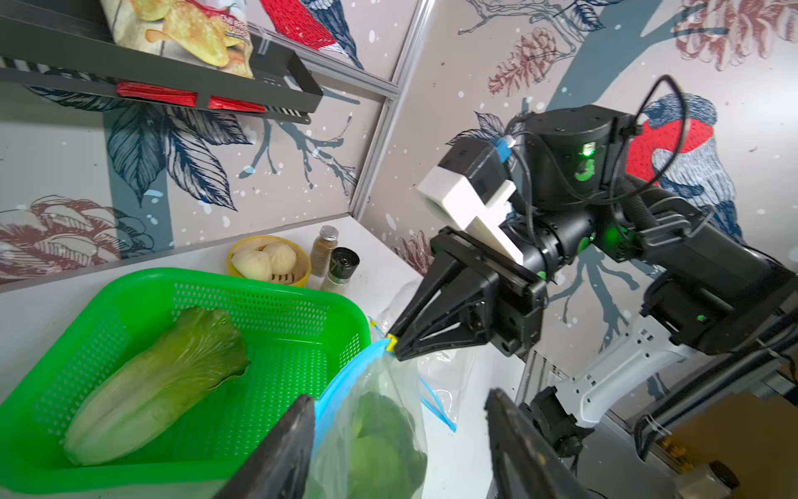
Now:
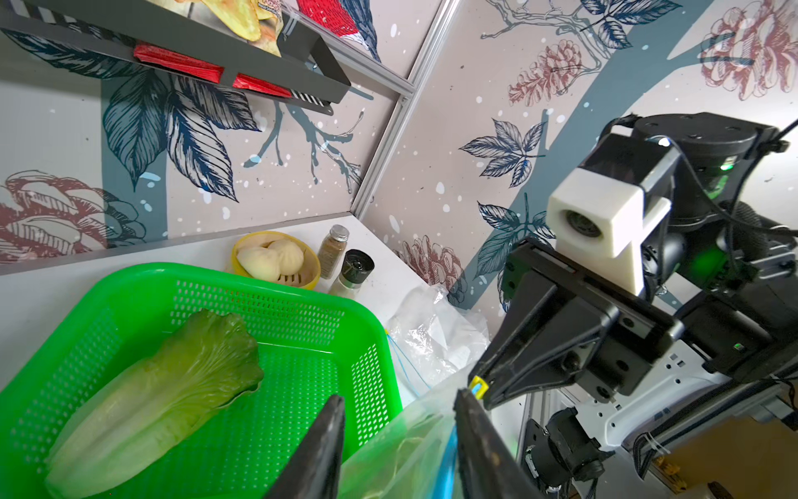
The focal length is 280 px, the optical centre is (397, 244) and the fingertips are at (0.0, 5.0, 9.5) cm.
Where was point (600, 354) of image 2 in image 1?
[500, 314]
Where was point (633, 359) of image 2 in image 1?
[516, 315]
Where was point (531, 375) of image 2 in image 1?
[443, 334]
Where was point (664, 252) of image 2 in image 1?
[567, 230]
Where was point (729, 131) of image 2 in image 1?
[591, 121]
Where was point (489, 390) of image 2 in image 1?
[397, 344]
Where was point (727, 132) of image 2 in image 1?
[587, 123]
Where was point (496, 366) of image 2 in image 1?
[408, 327]
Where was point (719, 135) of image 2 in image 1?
[578, 126]
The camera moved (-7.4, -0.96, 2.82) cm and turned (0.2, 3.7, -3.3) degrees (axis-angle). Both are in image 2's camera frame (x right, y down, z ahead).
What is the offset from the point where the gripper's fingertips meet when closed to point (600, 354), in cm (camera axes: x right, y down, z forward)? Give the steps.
In image 1: (500, 314)
Lens distortion: small
With the camera's turn undone = (500, 314) rotated by (-0.2, -3.7, 3.3) degrees = (476, 319)
Shift in x = 476 - 600 = -124 px
Pixels from centre = 476 - 397 = 79 px
Depth = (focal length × move right - pixels from centre × move ahead) / shift = (280 × (-7.4) - 79 × 2.82) / (-124) = (-2072 - 222.78) / (-124) = -2294.78 / (-124) = 18.5 cm
Right of the camera ≈ 13.5 cm
Down from the camera ≈ 6.8 cm
Offset = (right, down, depth) - fingertips = (13.5, 6.8, 18.5) - (0.0, 5.0, 9.5) = (13.5, 1.8, 9.0) cm
Would the fingertips close on that exact spot? no
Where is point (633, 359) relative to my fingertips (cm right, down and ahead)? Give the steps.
In image 1: (516, 315)
Lens distortion: small
With the camera's turn undone = (516, 315) rotated by (-0.2, -3.7, 3.3) degrees = (491, 320)
Shift in x = 491 - 633 = -142 px
Pixels from centre = 491 - 397 = 94 px
Depth = (focal length × move right - pixels from centre × move ahead) / shift = (280 × (-7.4) - 94 × 2.82) / (-142) = (-2072 - 265.08) / (-142) = -2337.08 / (-142) = 16.5 cm
Right of the camera ≈ 13.9 cm
Down from the camera ≈ 6.4 cm
Offset = (right, down, depth) - fingertips = (13.9, 6.4, 16.5) - (0.0, 5.0, 9.5) = (13.9, 1.4, 7.0) cm
Would the fingertips close on that exact spot? no
